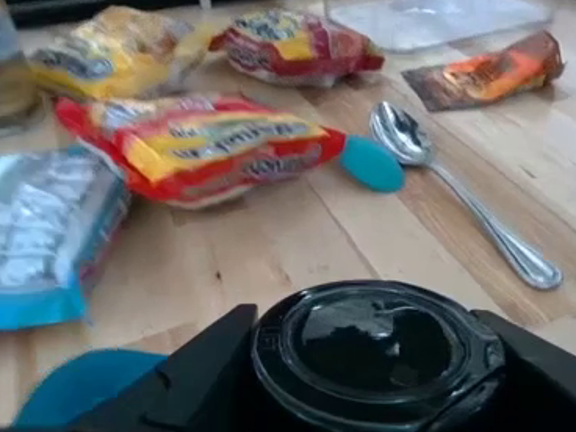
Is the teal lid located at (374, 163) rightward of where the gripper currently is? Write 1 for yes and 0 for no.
1

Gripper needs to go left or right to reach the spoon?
Right.

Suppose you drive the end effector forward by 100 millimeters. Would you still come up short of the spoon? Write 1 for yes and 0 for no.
1

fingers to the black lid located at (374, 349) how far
23 millimeters.

